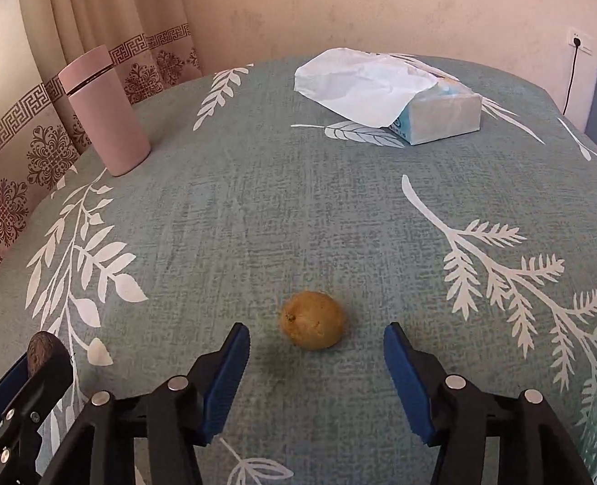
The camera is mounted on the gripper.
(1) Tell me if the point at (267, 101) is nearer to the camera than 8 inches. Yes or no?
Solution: No.
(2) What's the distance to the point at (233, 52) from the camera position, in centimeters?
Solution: ~81 centimeters.
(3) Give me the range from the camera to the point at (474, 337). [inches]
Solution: ~4 inches.
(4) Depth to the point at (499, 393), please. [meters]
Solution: ~0.09 meters.
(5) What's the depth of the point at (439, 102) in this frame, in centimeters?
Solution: ~18 centimeters.
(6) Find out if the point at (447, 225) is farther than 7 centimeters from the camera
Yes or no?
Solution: Yes.
